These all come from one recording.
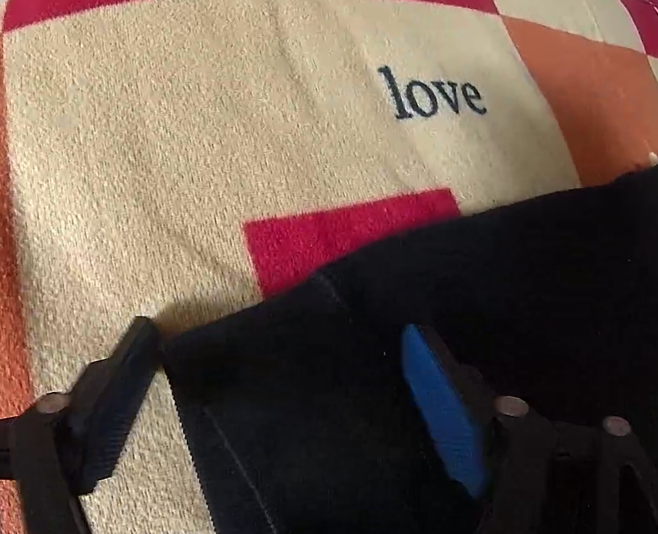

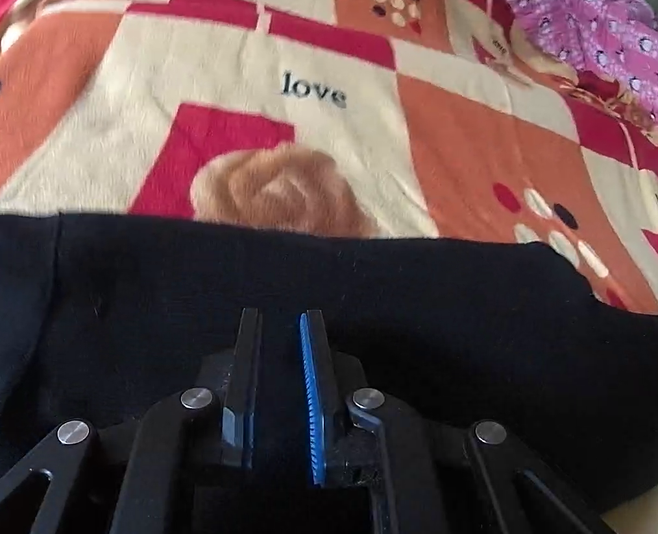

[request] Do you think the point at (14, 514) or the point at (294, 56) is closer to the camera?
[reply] the point at (14, 514)
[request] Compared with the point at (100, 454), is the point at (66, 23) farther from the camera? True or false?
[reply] true
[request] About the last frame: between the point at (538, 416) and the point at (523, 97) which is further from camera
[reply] the point at (523, 97)
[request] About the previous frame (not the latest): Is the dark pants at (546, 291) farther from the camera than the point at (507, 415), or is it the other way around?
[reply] the dark pants at (546, 291)
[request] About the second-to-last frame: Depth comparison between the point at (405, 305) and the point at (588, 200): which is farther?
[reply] the point at (588, 200)
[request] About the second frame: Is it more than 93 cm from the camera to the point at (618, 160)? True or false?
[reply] false
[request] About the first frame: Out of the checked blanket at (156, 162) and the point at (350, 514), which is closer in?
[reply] the point at (350, 514)
